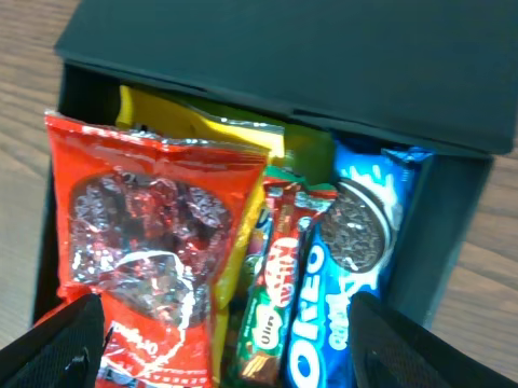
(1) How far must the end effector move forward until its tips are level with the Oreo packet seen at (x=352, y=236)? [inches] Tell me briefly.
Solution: Looks like 3.2 inches.
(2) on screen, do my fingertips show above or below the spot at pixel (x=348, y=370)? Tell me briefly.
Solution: In the picture, the fingertips are above the spot at pixel (x=348, y=370).
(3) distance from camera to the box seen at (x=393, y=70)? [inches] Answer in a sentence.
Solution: It's roughly 5.3 inches from the lens.
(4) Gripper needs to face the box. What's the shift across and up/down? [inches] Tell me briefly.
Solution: Approximately 2.6 inches right and 2.3 inches up.
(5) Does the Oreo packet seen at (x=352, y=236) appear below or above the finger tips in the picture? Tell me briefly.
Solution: The Oreo packet seen at (x=352, y=236) appears above the finger tips in the picture.
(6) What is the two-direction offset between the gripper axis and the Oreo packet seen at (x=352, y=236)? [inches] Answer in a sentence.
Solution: It's 2.6 inches right and 0.9 inches down in the gripper's frame.
